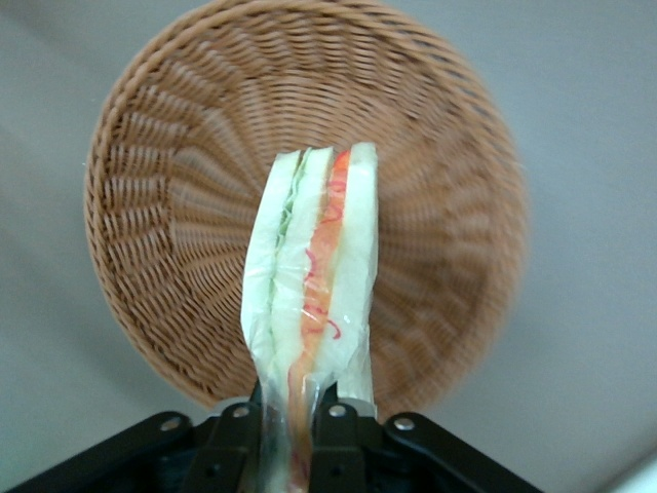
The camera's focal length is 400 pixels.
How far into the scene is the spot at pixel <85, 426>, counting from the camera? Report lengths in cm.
39.6 centimetres
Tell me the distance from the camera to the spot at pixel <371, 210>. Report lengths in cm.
16.0 centimetres
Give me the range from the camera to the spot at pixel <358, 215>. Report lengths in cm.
15.8 centimetres
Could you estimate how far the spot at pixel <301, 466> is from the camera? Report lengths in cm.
12.4 centimetres
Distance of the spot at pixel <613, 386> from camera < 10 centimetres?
nope
